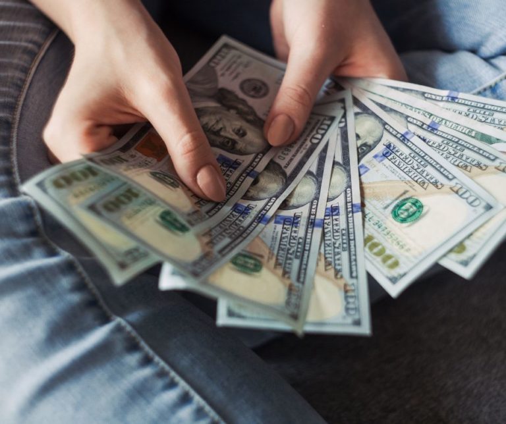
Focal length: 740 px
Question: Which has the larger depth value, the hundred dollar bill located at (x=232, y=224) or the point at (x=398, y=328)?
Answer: point at (x=398, y=328)

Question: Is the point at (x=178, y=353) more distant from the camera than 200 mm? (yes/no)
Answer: Yes

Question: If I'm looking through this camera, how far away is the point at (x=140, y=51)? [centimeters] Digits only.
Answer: 41

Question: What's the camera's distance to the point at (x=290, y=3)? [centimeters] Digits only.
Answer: 48

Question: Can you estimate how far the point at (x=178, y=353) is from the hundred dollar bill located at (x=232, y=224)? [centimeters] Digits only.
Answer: 8

